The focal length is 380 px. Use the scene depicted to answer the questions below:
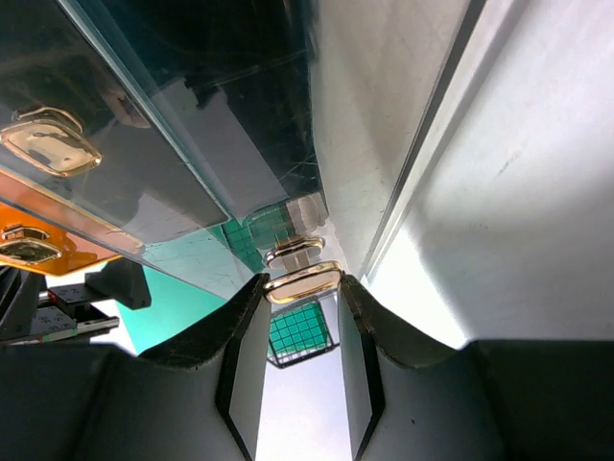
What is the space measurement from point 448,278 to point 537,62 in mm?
83

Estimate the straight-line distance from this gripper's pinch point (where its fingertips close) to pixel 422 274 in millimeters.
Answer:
51

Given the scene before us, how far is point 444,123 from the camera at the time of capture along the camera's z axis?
0.309ft

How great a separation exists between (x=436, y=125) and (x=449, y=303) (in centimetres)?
7.2

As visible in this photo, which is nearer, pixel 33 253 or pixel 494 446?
pixel 494 446

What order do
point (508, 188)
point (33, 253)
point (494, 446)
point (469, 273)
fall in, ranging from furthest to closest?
point (33, 253) > point (469, 273) > point (508, 188) > point (494, 446)

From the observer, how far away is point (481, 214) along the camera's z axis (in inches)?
3.69

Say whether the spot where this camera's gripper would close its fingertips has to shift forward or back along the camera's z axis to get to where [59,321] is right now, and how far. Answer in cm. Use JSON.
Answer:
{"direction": "forward", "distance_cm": 19.5}

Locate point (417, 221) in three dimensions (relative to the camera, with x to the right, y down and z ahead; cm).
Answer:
(4.2, -0.3, 13.8)

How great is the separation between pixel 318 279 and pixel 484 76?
0.082 metres

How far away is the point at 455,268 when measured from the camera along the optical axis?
4.83 inches

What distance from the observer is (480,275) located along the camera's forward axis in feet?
0.350

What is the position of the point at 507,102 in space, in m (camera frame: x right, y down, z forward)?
(0.039, -0.025, 0.073)

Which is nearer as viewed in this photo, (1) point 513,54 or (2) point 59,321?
(1) point 513,54

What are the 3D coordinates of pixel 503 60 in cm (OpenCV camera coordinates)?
(3.7, -3.1, 7.0)

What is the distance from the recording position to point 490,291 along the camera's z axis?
0.342 ft

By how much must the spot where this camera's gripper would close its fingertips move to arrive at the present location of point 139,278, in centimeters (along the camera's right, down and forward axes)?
(-17.7, 3.2, 25.7)

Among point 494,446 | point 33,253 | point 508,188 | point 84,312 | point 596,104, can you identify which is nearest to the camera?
point 494,446

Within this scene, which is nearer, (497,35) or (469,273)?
(497,35)

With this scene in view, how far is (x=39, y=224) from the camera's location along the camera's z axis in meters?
0.230

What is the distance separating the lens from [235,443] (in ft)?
0.186

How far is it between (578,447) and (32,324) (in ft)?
1.268

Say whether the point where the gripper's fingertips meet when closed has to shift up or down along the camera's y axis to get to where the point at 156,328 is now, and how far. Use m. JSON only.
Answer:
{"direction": "down", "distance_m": 0.129}

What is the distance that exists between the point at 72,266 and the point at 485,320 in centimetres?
28.9

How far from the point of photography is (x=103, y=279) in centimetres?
41.3

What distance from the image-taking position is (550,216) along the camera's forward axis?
7.0 cm
